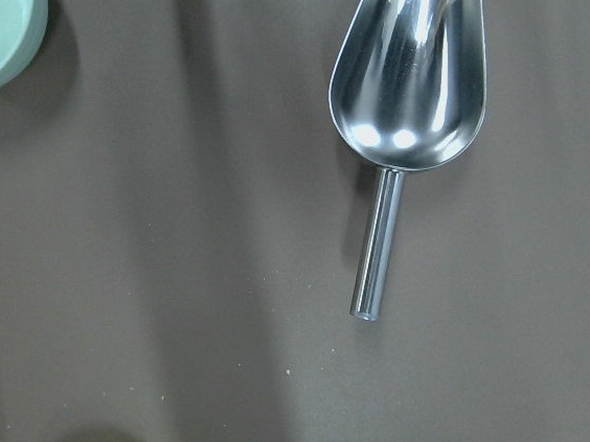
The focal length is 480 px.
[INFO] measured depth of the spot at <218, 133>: 349mm.
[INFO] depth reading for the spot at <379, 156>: 304mm.
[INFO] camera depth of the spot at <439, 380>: 352mm.
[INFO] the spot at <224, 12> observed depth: 343mm.
